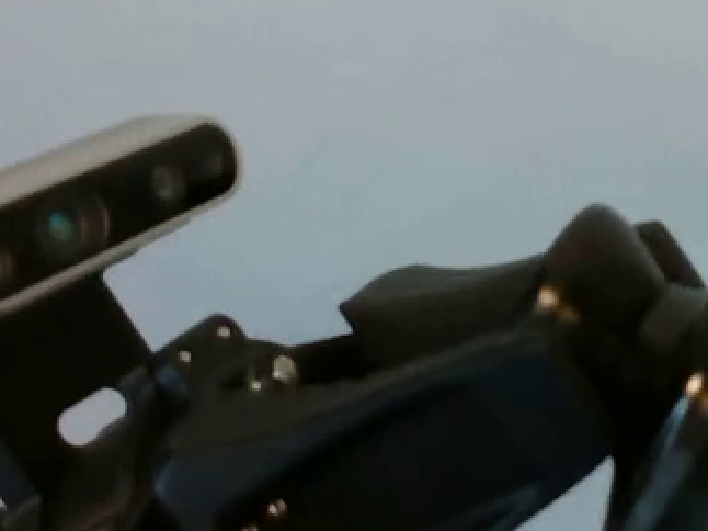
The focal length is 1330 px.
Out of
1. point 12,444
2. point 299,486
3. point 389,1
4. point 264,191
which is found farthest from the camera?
point 264,191

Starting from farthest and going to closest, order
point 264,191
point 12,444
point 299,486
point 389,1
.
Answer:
point 264,191 > point 389,1 > point 12,444 > point 299,486

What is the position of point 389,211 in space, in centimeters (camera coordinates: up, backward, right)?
(3.9, -96.1, 2.5)

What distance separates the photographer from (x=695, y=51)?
27.30 inches

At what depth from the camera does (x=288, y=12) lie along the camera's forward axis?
2.687 ft

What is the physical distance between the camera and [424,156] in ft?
2.913

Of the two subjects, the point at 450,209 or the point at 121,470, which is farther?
the point at 450,209

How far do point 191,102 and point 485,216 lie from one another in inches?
8.66

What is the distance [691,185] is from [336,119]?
241 mm

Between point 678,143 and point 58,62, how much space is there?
1.472ft

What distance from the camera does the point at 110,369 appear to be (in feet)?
0.984

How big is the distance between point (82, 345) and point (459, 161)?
23.47 inches

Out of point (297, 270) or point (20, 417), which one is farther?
point (297, 270)

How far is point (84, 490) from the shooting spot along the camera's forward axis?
274 millimetres

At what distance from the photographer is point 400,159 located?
0.901 meters

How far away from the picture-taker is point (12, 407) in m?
0.289

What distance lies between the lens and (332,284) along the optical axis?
1054mm

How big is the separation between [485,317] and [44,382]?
109 millimetres

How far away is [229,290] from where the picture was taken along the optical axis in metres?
1.117

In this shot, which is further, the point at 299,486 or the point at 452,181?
the point at 452,181

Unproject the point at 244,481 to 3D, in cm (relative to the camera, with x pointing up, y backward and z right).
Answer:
(-3.6, -22.3, -1.8)

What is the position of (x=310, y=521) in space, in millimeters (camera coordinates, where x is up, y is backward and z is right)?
(-43, -225, -8)

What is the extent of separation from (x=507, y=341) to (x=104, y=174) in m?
0.133
